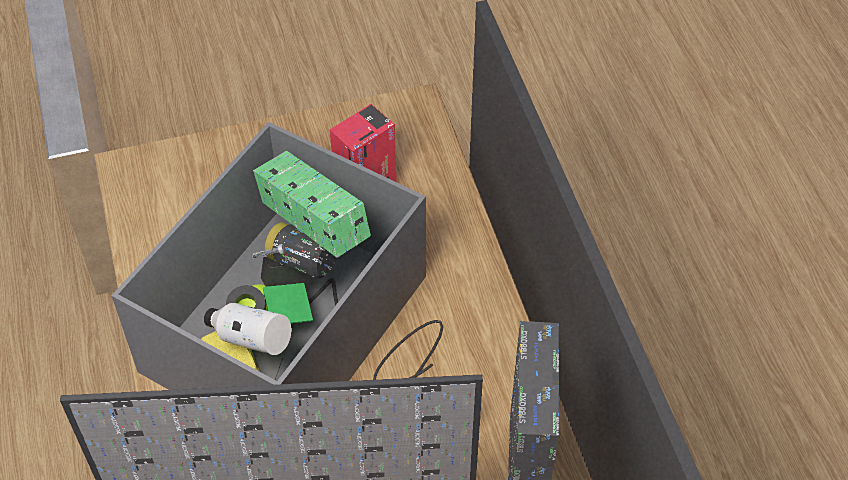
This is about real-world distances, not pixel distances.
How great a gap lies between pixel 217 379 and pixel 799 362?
1.737 metres

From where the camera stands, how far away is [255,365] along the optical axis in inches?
80.73

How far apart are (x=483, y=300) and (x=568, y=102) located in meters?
1.602

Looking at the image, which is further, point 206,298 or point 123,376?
point 123,376

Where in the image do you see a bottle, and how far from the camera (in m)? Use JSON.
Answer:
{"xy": [250, 327], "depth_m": 1.971}

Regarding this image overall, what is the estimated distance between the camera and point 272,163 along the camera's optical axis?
210.2 centimetres

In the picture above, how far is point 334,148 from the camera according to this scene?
2230 millimetres

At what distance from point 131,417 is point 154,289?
0.409 m

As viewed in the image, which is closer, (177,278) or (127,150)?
(177,278)

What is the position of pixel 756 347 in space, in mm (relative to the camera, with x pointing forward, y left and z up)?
(3212, -812, -263)

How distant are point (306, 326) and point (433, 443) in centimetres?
47.6

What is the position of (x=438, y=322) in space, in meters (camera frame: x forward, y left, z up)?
(2.169, -0.024, -0.136)

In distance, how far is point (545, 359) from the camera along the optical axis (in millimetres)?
1807

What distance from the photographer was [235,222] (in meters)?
2.179

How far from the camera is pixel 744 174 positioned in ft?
11.605

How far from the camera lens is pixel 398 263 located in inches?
81.61

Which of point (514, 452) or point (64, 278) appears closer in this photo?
point (514, 452)

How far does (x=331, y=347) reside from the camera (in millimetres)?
1968
